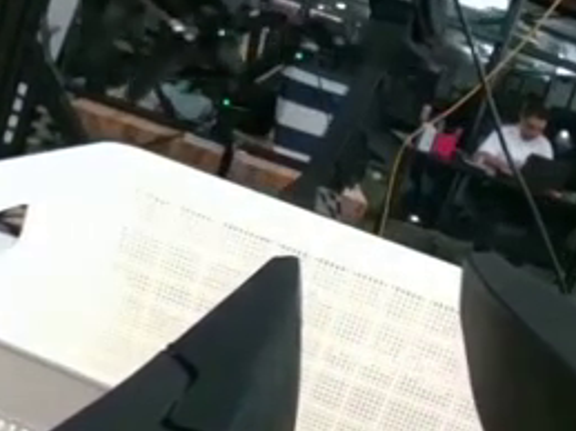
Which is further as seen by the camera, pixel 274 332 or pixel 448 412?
pixel 448 412

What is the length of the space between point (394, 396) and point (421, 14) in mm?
439

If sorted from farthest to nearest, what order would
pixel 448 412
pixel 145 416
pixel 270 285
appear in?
pixel 448 412 > pixel 270 285 > pixel 145 416

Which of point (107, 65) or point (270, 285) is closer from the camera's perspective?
point (270, 285)

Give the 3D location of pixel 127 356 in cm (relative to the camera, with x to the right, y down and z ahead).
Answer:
(-10.7, 9.4, 50.1)

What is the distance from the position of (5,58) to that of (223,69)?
0.237 m

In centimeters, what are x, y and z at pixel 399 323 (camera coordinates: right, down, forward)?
(7.2, 6.9, 47.3)

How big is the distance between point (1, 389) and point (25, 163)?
0.186 m

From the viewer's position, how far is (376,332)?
0.476 metres

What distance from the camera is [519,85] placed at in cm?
415.5

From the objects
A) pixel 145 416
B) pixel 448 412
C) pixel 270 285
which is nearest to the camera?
pixel 145 416

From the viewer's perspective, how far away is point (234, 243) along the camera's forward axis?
486 millimetres

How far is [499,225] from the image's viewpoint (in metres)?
3.812

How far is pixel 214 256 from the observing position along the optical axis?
0.489 metres

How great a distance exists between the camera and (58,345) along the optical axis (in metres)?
0.463

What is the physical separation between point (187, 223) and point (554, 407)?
0.426m

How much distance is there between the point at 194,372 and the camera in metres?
0.072

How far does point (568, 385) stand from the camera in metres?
0.072

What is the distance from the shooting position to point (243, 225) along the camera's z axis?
19.05 inches

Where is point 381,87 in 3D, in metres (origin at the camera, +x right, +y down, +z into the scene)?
(0.101, -0.138, 0.777)

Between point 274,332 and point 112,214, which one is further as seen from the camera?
point 112,214

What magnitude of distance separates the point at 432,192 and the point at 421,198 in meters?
0.066

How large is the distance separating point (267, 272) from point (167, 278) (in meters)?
0.404
